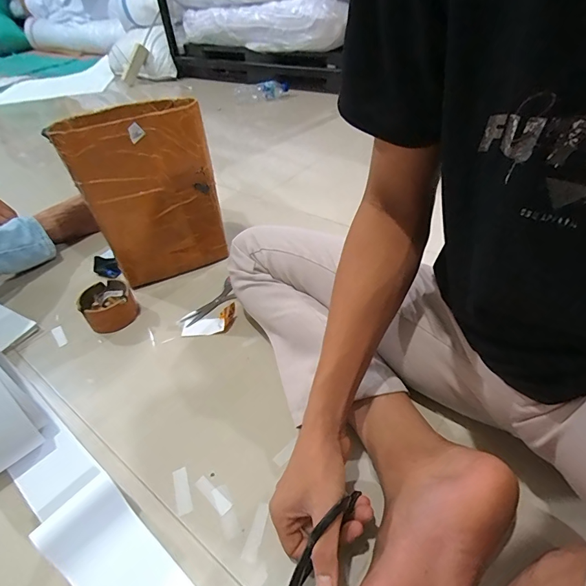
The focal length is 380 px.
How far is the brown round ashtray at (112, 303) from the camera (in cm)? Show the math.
Endpoints: (86, 320), (132, 292)
Actual size ≈ 9.1 cm
Size in pixels = sqrt((132 - 86)^2 + (320 - 292)^2) = 54 px
Depth = focal length * actual size / size in pixels = 380 * 9.1 / 54 = 64.0 cm
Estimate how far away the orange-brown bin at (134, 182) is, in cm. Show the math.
Endpoints: (117, 105), (160, 281)
Actual size ≈ 32.4 cm
Size in pixels = sqrt((160 - 117)^2 + (281 - 105)^2) = 181 px
Depth = focal length * actual size / size in pixels = 380 * 32.4 / 181 = 68.0 cm
